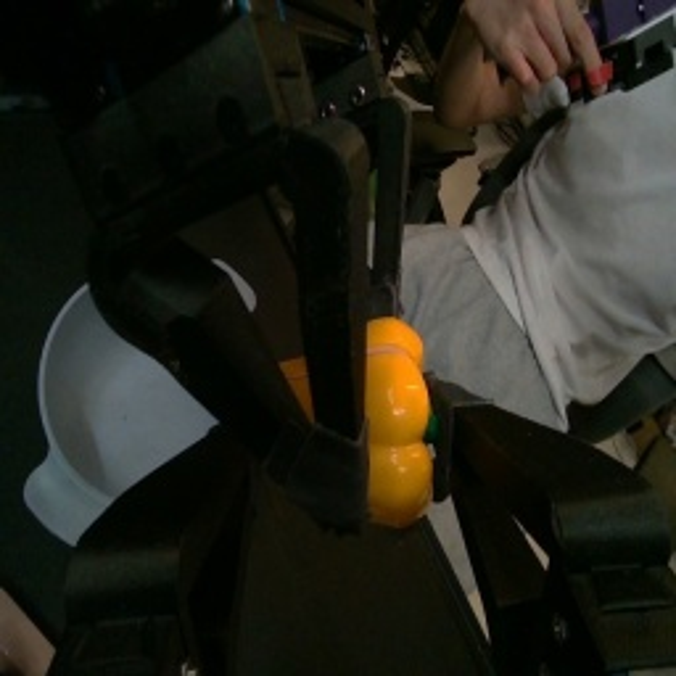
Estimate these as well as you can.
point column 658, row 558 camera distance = 73 millimetres
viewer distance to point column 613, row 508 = 74 millimetres
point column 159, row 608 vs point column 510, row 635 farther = Point column 510, row 635
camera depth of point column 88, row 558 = 70 millimetres
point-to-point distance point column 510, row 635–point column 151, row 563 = 84 millimetres
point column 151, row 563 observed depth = 70 millimetres
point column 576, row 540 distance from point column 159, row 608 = 73 millimetres
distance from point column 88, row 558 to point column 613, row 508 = 93 millimetres
